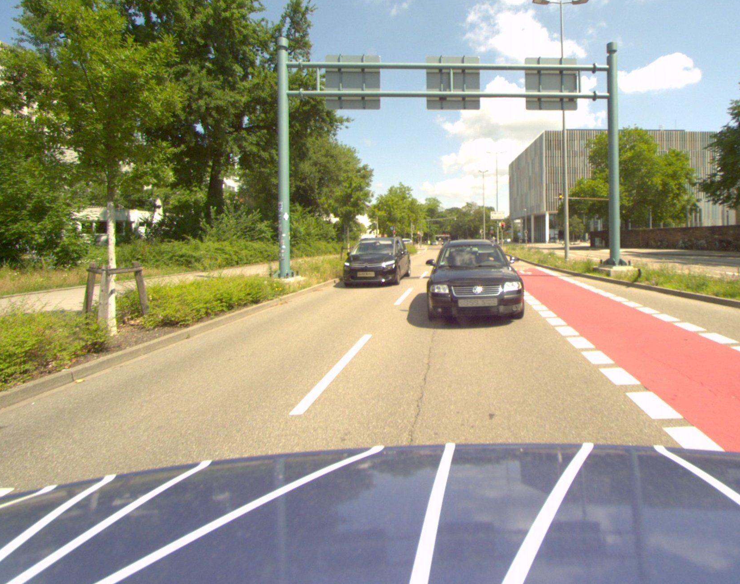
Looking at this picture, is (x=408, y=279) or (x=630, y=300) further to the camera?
(x=408, y=279)

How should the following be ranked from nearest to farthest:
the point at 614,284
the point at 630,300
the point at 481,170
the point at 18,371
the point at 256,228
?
1. the point at 18,371
2. the point at 630,300
3. the point at 614,284
4. the point at 256,228
5. the point at 481,170

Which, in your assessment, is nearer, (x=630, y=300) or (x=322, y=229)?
(x=630, y=300)

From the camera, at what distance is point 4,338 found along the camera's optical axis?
5.86 m

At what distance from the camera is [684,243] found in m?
34.1

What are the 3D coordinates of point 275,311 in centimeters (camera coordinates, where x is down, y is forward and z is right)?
(41, 1056, -211)

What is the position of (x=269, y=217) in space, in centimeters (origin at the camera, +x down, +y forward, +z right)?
(-527, 2962, -657)

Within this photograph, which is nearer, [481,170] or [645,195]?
[645,195]

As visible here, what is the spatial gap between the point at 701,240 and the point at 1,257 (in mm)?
45682

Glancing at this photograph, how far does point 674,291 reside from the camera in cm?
840

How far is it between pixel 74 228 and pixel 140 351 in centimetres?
1269

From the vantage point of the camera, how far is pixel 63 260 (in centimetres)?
1584

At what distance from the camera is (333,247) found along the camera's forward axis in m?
36.5

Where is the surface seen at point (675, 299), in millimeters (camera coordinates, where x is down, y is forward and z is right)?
(225, 7983, 6806)

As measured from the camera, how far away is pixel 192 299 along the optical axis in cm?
854

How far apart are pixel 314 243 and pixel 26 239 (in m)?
18.7

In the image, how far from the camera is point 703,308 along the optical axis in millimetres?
7161

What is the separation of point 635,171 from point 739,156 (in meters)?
21.5

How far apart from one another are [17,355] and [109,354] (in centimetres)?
144

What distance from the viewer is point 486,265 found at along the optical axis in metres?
8.45

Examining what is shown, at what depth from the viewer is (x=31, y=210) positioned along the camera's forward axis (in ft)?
50.7

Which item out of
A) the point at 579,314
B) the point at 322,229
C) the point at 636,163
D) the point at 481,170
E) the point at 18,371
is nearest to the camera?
the point at 18,371

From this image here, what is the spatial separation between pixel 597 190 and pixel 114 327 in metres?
48.4
